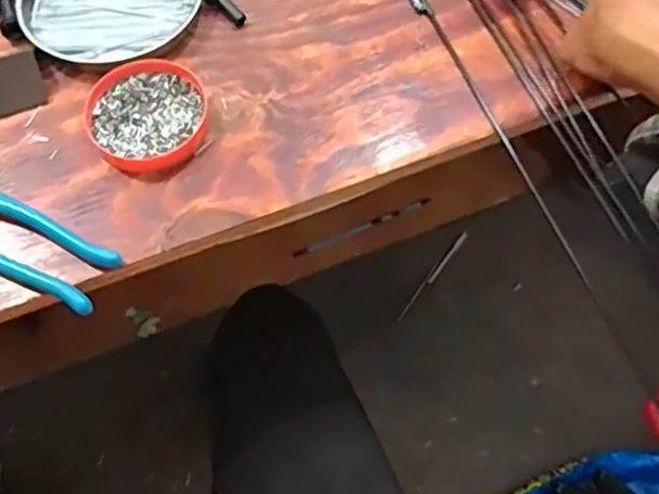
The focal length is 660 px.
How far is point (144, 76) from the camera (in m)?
0.434
